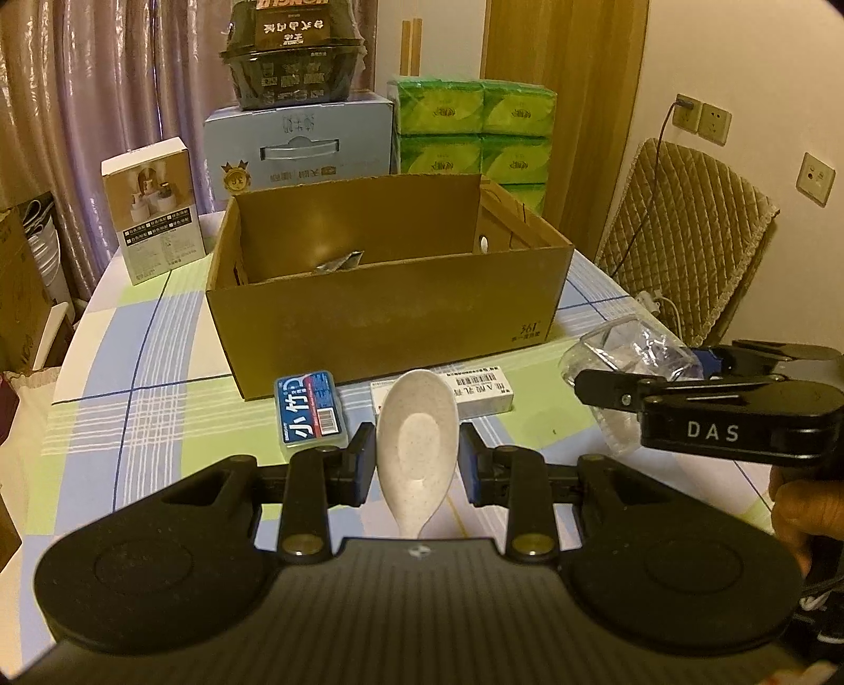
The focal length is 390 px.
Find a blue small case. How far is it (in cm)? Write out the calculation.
Position in the image: (313, 411)
Edges: (278, 415), (340, 406)
Apparent size = √((340 - 278)² + (415 - 406)²) = 63 px
Physical size ≈ 5.3 cm
Depth = focal length × physical size / apparent size = 390 × 5.3 / 63 = 32.8 cm
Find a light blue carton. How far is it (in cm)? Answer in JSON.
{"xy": [301, 148], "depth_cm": 48.8}
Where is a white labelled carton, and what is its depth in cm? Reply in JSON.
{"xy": [480, 393], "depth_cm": 34.7}
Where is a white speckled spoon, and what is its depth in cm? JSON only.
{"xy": [417, 438], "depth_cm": 15.2}
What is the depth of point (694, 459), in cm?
31.5
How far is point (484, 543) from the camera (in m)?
0.061
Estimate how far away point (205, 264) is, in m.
0.535
